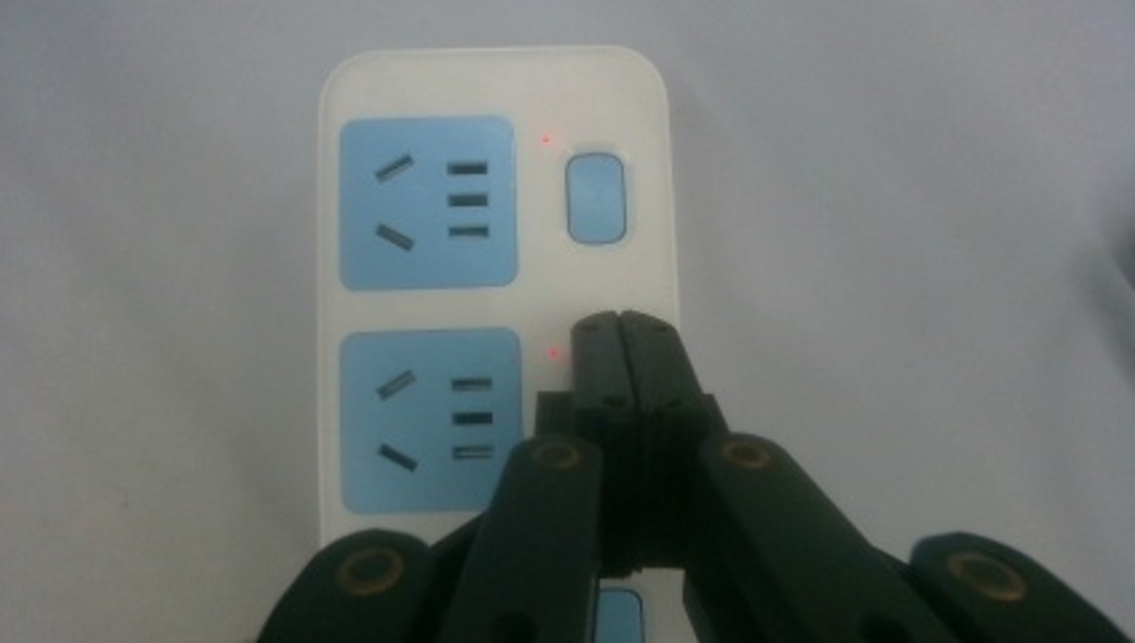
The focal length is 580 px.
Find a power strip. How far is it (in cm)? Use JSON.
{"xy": [499, 196], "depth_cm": 11.4}
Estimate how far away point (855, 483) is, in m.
0.14
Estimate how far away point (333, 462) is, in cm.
11.0
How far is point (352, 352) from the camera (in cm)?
11.1
